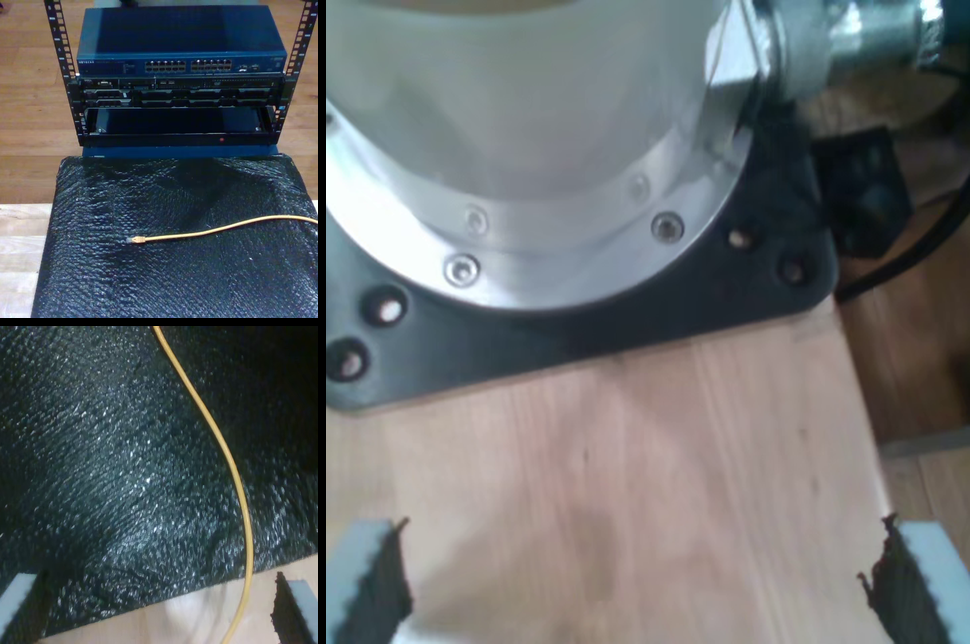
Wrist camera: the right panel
Q: Straight-line distance, the black mounting plate @ (566, 322) to the spot at pixel (531, 297)? Measure in meters.
A: 0.015 m.
Q: Give me the depth of the black mounting plate @ (566, 322).
[A] 0.129 m [B] 0.223 m
A: B
Q: Please report the distance between the lens and the pale wooden table @ (634, 455).
[A] 0.417 m [B] 0.222 m
A: B
Q: What's the camera depth reading for the spot at pixel (613, 136)?
[A] 0.170 m [B] 0.048 m [C] 0.091 m [D] 0.026 m
A: A
Q: Is the spot at pixel (552, 143) more than 0.066 m from where the picture was taken?
[A] Yes [B] No
A: A
